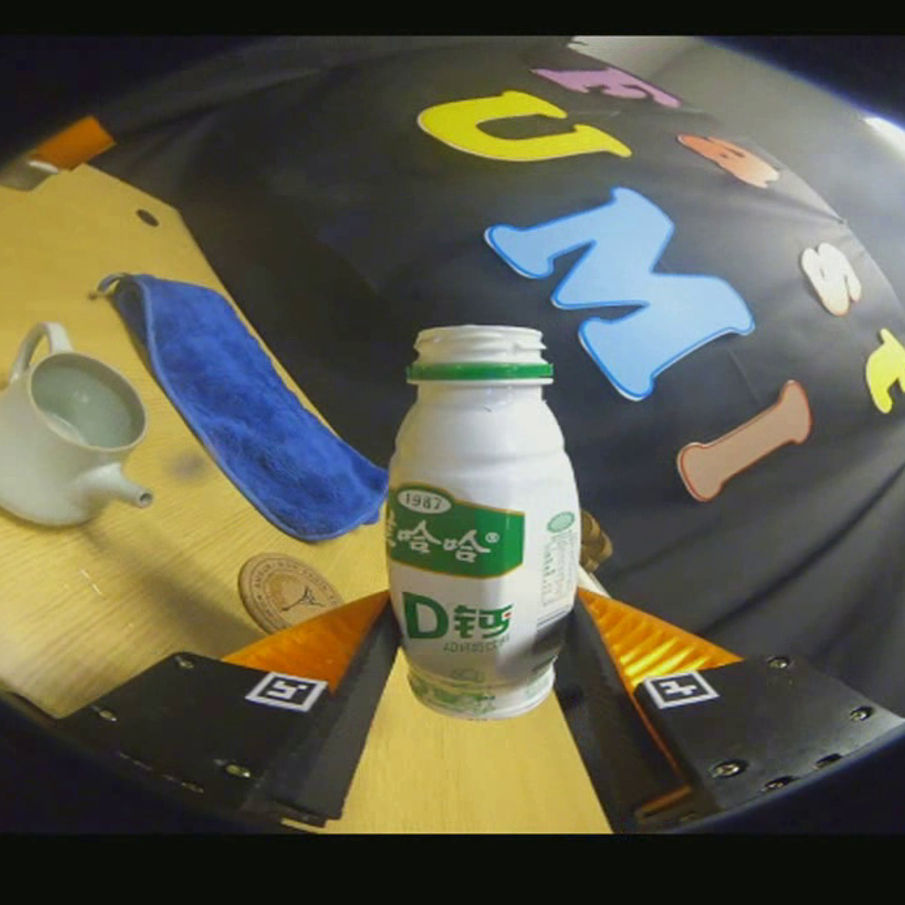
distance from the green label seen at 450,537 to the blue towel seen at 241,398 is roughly 298mm
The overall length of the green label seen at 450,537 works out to 39mm.
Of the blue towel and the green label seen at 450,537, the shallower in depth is the green label.
